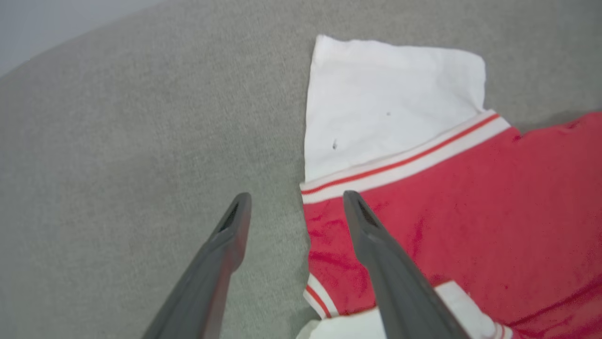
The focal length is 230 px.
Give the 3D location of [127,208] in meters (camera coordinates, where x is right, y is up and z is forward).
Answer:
(-0.147, -0.041, 0.193)

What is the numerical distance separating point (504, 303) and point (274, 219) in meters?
0.19

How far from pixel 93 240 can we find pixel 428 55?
33.2cm

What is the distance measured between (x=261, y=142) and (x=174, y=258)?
0.390 feet

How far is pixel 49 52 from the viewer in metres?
0.23

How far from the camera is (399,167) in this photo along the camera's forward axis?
18.2 centimetres

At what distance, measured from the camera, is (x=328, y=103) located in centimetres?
19.0

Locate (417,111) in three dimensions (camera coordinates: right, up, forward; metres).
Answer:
(0.096, 0.039, 0.186)

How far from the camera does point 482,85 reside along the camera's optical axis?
0.641 feet

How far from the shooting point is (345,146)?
0.611 feet

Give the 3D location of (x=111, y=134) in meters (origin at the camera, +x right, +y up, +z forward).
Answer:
(-0.172, 0.024, 0.206)

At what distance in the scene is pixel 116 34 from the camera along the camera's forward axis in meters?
0.22

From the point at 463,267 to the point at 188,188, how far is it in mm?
228

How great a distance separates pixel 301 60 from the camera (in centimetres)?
20.6

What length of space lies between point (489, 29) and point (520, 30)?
1.24 inches

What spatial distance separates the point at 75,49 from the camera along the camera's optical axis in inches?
8.89

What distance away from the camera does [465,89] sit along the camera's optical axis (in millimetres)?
195

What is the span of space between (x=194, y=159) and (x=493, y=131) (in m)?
0.25
